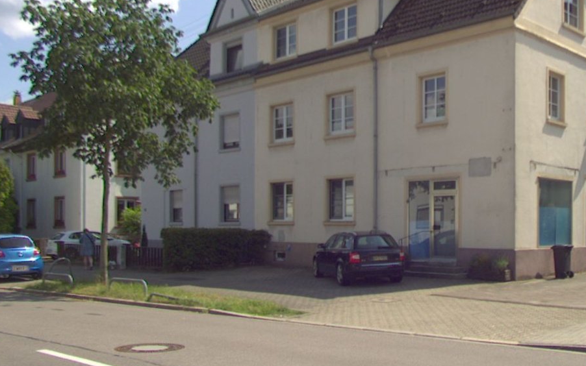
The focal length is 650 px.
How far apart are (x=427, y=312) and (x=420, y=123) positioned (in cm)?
890

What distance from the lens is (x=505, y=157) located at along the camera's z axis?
1766 centimetres

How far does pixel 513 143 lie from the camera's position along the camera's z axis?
1746 cm

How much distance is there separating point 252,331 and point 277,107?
16.1 meters

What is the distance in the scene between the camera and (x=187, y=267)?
2360 centimetres

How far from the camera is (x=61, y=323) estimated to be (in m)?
11.6

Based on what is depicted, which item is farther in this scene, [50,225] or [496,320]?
[50,225]

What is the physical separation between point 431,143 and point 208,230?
30.7ft

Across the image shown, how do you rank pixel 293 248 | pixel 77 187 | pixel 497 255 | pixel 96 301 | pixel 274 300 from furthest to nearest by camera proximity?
pixel 77 187
pixel 293 248
pixel 497 255
pixel 96 301
pixel 274 300

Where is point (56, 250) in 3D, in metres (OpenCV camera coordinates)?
(-10.47, 3.01, 30.70)

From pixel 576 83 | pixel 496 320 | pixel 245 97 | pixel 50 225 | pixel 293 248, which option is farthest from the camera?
pixel 50 225

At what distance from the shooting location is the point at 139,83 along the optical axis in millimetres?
18665

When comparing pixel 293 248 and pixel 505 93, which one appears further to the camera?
pixel 293 248

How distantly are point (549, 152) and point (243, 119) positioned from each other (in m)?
13.0

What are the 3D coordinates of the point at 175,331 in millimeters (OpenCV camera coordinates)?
(-1823, 2282, 10444)

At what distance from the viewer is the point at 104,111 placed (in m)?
16.0

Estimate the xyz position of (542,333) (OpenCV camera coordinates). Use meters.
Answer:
(3.78, 2.22, 9.32)

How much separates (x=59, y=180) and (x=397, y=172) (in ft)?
88.7

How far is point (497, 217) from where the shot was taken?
58.2ft

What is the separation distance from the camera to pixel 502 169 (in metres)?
17.7

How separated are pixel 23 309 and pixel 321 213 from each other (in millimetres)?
11468

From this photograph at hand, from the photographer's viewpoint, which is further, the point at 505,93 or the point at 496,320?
the point at 505,93

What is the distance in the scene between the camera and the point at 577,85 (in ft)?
65.8
